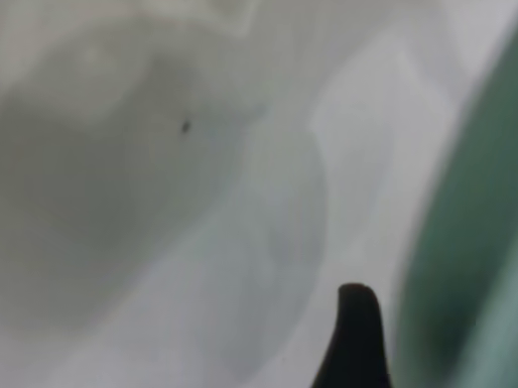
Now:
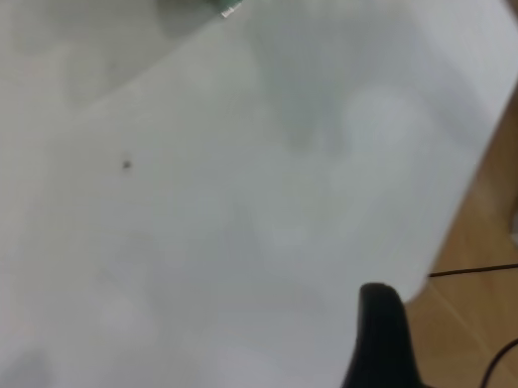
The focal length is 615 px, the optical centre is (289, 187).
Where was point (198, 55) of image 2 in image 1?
[276, 4]
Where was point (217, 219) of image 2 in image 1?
[272, 210]
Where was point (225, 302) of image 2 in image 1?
[269, 315]
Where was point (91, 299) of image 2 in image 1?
[122, 294]
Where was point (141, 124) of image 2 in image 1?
[206, 76]
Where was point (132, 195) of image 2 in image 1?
[186, 164]
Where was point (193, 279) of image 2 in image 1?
[240, 282]
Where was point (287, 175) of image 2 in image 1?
[348, 169]
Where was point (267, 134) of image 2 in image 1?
[334, 116]
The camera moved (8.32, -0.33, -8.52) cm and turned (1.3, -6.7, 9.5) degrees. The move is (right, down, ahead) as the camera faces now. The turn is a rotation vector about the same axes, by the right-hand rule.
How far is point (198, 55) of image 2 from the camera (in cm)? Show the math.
Same point in image 1: (276, 4)
Lens distortion: small
With the camera's turn undone = (276, 4) rotated by (-1.3, 6.7, -9.5) degrees = (319, 17)
Parallax in x = 319 - 198 = 121 px
Pixels from centre = 319 - 289 = 30 px
Depth = (focal length * move right - pixels from centre * move ahead) / parallax = (615 * 8.32 - 30 * (-8.52)) / 121 = (5116.8 - (-255.6)) / 121 = 5372.4 / 121 = 44.4 cm
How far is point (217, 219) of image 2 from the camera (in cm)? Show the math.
Same point in image 1: (272, 210)
Lens distortion: small
With the camera's turn undone = (272, 210) rotated by (-1.3, 6.7, -9.5) degrees = (349, 221)
Parallax in x = 349 - 217 = 132 px
Pixels from centre = 349 - 289 = 60 px
Depth = (focal length * move right - pixels from centre * move ahead) / parallax = (615 * 8.32 - 60 * (-8.52)) / 132 = (5116.8 - (-511.2)) / 132 = 5628 / 132 = 42.6 cm
